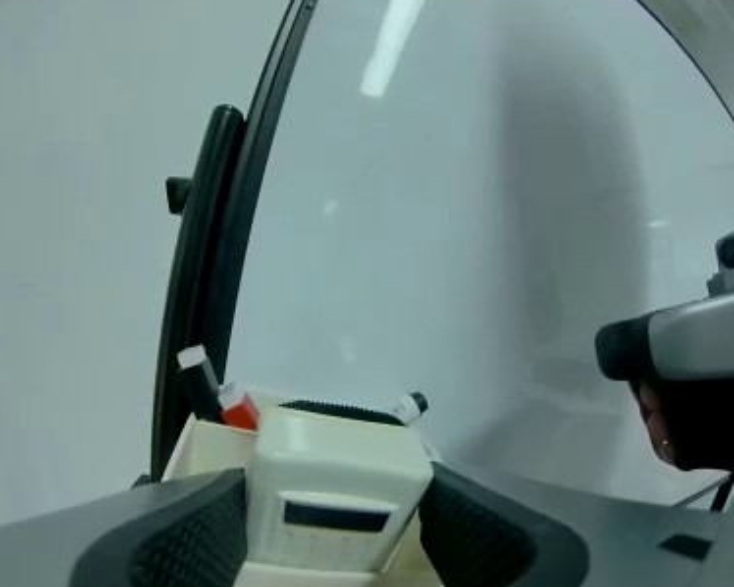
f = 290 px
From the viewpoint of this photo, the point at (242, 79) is 6.7 inches away.
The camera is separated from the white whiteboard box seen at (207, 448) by 4.4 inches.
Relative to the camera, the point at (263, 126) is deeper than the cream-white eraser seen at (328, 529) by 4.0 inches.
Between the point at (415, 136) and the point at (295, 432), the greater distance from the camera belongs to the point at (415, 136).
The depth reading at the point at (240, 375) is 6.6 inches.
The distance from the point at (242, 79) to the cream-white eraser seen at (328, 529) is 9.8 inches.
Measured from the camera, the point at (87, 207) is 5.7 inches away.
